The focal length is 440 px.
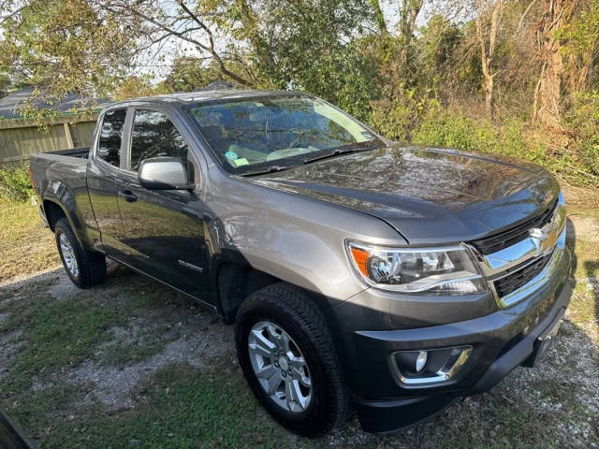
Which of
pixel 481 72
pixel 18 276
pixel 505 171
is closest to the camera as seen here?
pixel 505 171

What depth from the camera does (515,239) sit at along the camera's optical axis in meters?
2.10

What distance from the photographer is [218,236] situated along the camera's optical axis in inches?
104

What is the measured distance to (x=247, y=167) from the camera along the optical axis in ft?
9.14

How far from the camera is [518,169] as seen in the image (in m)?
2.68

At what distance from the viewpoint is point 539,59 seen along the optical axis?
761 centimetres

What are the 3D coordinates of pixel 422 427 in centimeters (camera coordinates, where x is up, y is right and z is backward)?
(-113, 68, -244)

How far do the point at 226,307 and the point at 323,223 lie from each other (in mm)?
1112

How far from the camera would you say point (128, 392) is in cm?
301

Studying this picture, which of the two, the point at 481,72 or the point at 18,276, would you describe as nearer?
the point at 18,276

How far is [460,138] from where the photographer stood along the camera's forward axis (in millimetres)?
6402

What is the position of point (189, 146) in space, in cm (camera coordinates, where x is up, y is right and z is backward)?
(52, -73, -293)

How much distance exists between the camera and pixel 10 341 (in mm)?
3848

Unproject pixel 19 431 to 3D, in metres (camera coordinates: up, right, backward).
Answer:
(-0.82, -1.10, -1.73)

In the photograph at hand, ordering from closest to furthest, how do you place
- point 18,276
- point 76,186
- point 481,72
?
point 76,186
point 18,276
point 481,72

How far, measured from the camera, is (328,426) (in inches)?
88.2

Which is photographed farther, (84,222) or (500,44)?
(500,44)

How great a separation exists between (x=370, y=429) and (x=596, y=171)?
535 cm

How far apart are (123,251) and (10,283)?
239 cm

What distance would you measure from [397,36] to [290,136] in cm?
828

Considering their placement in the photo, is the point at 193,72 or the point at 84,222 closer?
the point at 84,222

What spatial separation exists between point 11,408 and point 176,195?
1806 millimetres

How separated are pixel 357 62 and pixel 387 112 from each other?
1.55 metres
